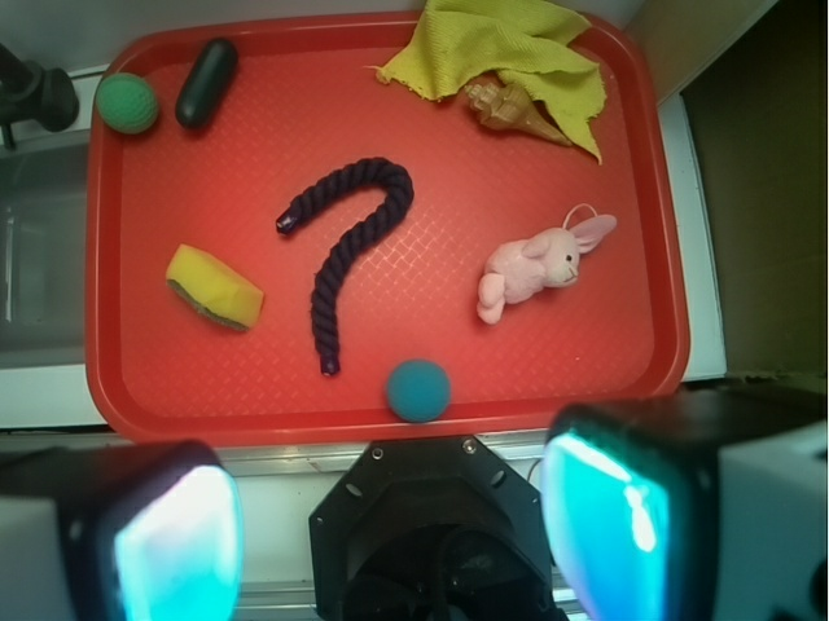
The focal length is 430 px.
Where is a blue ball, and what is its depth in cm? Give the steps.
Location: (417, 390)
Opposite edges: (386, 391), (450, 391)
Apparent size = 450 - 386 = 64 px
Physical size ≈ 4.0 cm
Depth = focal length · physical size / apparent size = 430 · 4.0 / 64 = 26.9 cm
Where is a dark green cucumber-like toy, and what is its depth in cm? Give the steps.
Location: (205, 80)
Opposite edges: (188, 75), (225, 93)
Apparent size = √((225 - 188)² + (93 - 75)²) = 41 px
Physical size ≈ 2.8 cm
Depth = focal length · physical size / apparent size = 430 · 2.8 / 41 = 29.4 cm
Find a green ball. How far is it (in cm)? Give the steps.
Location: (124, 102)
Opposite edges: (96, 103), (158, 103)
Apparent size = 158 - 96 = 62 px
Physical size ≈ 4.1 cm
Depth = focal length · physical size / apparent size = 430 · 4.1 / 62 = 28.4 cm
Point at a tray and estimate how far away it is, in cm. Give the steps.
Location: (144, 375)
Opposite edges: (87, 242), (671, 210)
Apparent size = √((671 - 87)² + (242 - 210)²) = 585 px
Physical size ≈ 40.4 cm
Depth = focal length · physical size / apparent size = 430 · 40.4 / 585 = 29.7 cm
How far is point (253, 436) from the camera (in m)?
0.276
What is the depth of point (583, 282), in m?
0.297
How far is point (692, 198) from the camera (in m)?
0.307
